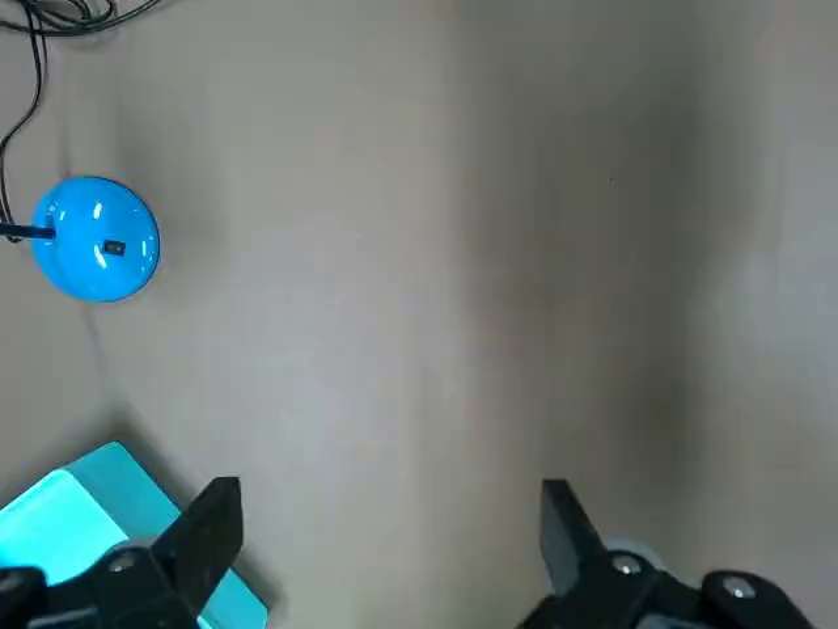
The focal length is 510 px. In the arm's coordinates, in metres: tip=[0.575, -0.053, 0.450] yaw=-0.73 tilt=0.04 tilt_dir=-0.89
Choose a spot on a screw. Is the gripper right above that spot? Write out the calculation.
Screw: pixel (737, 586)
Spot straight below the gripper: (404, 313)
Error right in the image ≈ 0.062 m
Error up in the image ≈ 0.012 m (as if seen from straight overhead; perspective puts the point's pixel below the landing spot)
Image right, in the arm's axes = (cos(yaw), sin(yaw)) = (cos(-0.73), sin(-0.73)) = (0.745, -0.667)
Image up, in the arm's axes = (-sin(yaw), cos(yaw)) = (0.667, 0.745)
Move = error right × image right + error up × image up = 0.062 × (0.745, -0.667) + 0.012 × (0.667, 0.745) = (0.054, -0.032) m
Target = tip + move = (0.575, -0.053) + (0.054, -0.032) = (0.629, -0.085) m
Distance to move = √(0.054² + (-0.032)²) = 0.063 m
Lined up (within 0.02 m)? 0.063 ≥ 0.02, so no
